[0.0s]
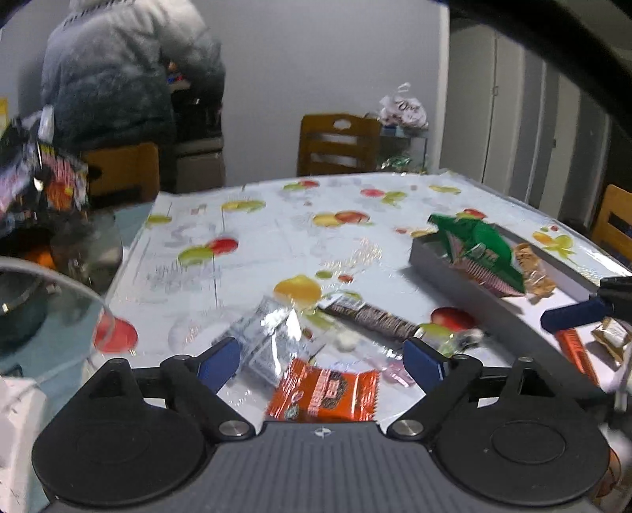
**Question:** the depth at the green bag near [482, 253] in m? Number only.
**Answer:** 0.269

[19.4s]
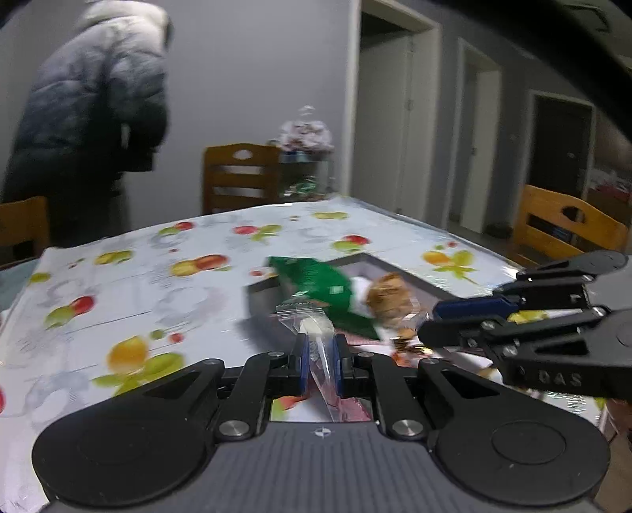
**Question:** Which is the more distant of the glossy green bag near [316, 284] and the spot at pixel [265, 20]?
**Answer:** spot at pixel [265, 20]

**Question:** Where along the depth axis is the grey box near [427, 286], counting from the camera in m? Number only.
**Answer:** 0.357

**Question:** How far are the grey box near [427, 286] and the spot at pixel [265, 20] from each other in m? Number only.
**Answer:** 1.658

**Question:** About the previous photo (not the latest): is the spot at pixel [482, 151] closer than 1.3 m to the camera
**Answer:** no

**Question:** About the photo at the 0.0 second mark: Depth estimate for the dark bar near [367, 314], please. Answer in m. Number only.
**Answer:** 0.275

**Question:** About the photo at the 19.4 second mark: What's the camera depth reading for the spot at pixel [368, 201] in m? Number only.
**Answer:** 2.797

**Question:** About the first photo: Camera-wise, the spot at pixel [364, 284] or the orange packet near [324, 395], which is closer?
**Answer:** orange packet near [324, 395]

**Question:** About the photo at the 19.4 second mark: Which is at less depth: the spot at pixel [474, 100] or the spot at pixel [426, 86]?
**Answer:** spot at pixel [426, 86]

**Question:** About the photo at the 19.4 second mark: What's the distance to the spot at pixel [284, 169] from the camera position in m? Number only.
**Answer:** 1.477

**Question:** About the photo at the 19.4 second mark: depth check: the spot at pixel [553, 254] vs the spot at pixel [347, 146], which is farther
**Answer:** spot at pixel [347, 146]

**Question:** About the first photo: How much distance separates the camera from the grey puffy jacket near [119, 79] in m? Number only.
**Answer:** 0.507

